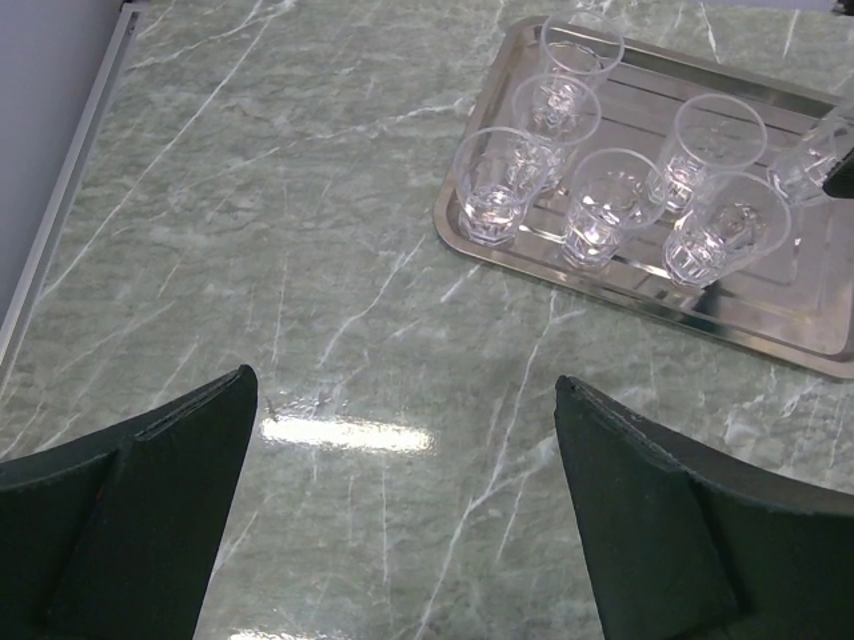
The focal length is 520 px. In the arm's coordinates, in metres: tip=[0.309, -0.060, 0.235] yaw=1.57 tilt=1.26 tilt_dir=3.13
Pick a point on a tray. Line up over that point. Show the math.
Tray: at (783, 307)
Going straight down, the gripper lands at: (407, 470)
Offset right in the picture ≈ 0.285 m
Offset up in the picture ≈ 0.122 m
Picture right, in the arm's axes = (cos(yaw), sin(yaw)) = (cos(1.57), sin(1.57)) = (0.001, 1.000)
Picture up, in the arm's axes = (-sin(yaw), cos(yaw)) = (-1.000, 0.001)
Move = offset right × picture right + offset up × picture up = 0.285 × (0.001, 1.000) + 0.122 × (-1.000, 0.001) = (-0.122, 0.285) m
New position = tip + move = (0.309, -0.060) + (-0.122, 0.285) = (0.187, 0.225) m
Length of the move = √((-0.122)² + 0.285²) = 0.310 m
Lined up before moving (within 0.02 m)? 0.310 ≥ 0.02, so no
